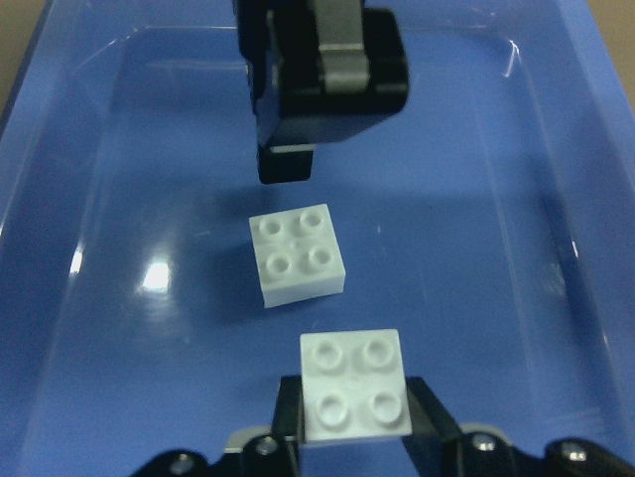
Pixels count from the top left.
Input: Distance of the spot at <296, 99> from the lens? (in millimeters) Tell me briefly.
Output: That's 96mm.
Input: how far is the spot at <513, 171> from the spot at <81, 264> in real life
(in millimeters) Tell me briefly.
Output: Just about 201mm.
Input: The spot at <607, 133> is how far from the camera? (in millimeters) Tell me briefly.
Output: That's 195mm.
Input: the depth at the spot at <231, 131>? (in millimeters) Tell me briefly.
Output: 226mm.
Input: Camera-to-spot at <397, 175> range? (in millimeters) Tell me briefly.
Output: The camera is 219mm from the spot at <397, 175>.
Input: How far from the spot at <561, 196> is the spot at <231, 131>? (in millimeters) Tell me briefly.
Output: I'd say 160mm.
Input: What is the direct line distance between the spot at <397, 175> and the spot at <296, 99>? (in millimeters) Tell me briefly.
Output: It comes to 130mm.
